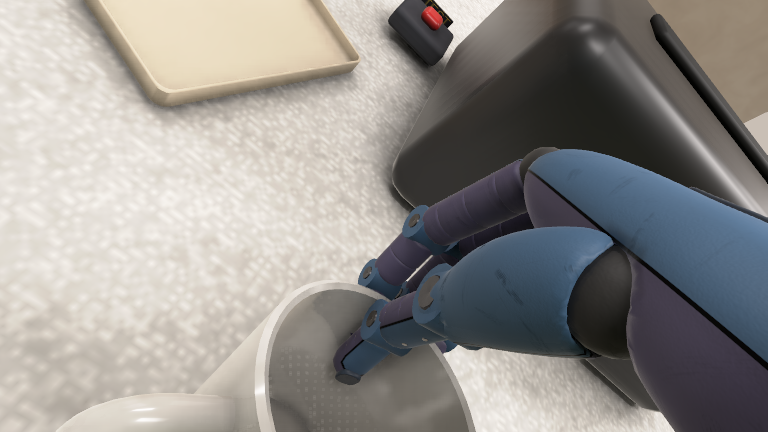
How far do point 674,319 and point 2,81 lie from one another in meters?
0.33

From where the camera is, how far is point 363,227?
365mm

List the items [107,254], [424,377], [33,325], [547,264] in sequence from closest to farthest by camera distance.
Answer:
1. [547,264]
2. [424,377]
3. [33,325]
4. [107,254]

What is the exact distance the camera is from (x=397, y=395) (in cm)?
18.0

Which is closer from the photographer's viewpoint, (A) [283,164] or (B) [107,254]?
(B) [107,254]

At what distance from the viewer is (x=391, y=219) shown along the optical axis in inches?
15.38

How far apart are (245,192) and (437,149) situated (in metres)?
0.15

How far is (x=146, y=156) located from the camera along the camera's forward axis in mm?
275

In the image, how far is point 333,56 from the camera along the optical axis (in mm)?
435

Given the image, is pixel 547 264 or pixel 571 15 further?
pixel 571 15

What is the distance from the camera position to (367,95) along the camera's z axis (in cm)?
45.1

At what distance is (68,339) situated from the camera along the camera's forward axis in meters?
0.21

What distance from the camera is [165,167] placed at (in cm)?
27.9

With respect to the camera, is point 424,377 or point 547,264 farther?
point 424,377

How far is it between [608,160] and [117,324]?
24.3 centimetres

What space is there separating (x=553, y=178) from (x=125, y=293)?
0.23 m

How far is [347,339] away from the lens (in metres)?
0.18

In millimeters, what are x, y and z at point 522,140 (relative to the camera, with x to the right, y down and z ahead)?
(102, -56, 311)

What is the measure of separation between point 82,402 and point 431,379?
16.9 centimetres

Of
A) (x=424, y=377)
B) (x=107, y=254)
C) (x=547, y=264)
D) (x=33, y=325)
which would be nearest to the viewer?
(x=547, y=264)

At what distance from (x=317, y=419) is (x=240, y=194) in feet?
0.55

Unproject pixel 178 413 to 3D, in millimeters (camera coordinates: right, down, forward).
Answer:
(-50, 48, 102)

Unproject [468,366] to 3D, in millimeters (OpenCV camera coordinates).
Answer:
(74, 132, 370)
